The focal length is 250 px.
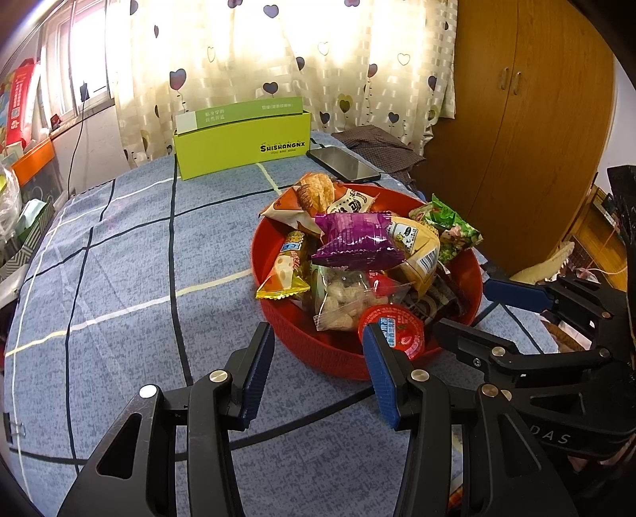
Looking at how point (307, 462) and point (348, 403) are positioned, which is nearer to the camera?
point (307, 462)

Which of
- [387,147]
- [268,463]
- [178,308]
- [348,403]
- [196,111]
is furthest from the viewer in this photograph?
[387,147]

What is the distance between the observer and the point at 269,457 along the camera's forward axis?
0.436ft

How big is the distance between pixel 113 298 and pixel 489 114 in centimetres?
113.7

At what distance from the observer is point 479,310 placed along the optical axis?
227 mm

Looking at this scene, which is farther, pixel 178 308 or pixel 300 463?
pixel 178 308

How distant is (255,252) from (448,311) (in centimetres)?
17.7

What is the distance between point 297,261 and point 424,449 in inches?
6.00

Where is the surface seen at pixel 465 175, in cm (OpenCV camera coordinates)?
(61.6, -37.7, 82.5)

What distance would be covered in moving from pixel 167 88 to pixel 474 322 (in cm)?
83.0

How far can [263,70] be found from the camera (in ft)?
1.77

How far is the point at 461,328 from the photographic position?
11.1 centimetres

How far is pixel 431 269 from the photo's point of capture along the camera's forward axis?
180mm

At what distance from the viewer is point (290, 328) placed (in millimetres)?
154

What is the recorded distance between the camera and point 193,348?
0.19m

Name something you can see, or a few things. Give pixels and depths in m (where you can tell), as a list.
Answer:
- red-lidded jelly cup [393, 326]: 0.153 m
- wooden wardrobe [516, 118]
- lime-green box [242, 147]: 0.409 m
- purple packet [358, 239]: 0.154 m
- red bowl [303, 332]

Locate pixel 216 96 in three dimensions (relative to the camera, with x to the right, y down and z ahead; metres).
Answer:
(-0.288, -0.491, 0.532)

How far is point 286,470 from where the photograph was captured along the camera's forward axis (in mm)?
127
